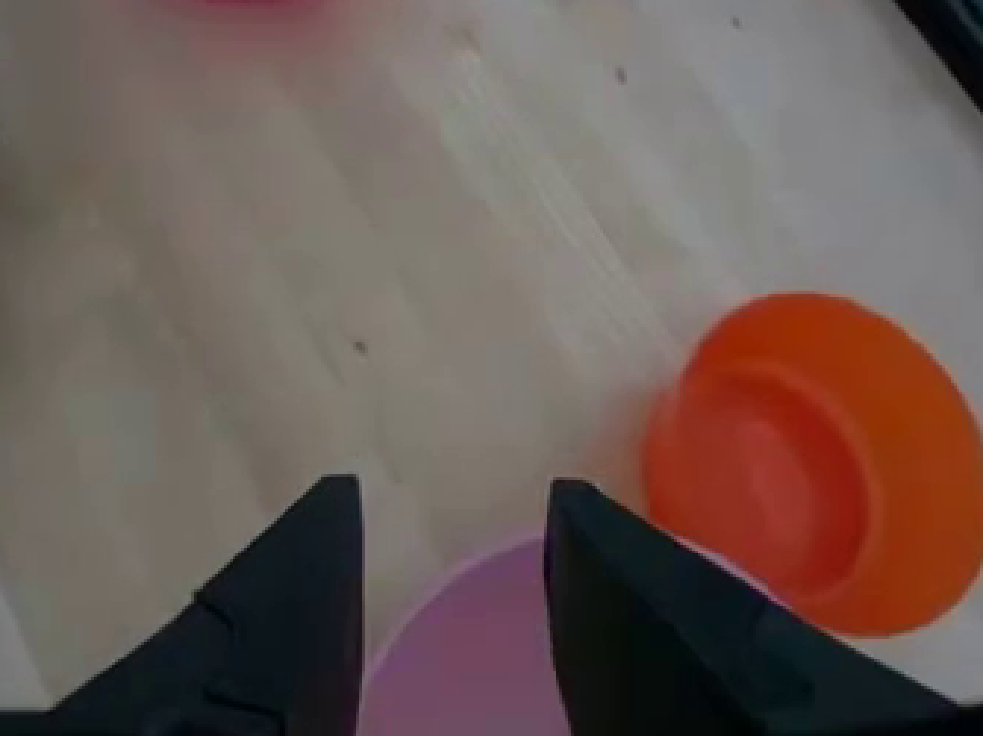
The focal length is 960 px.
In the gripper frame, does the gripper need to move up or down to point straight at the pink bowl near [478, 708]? down
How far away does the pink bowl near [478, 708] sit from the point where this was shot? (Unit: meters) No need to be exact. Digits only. 0.30
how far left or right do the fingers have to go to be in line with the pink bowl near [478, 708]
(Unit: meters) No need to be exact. right by 0.03
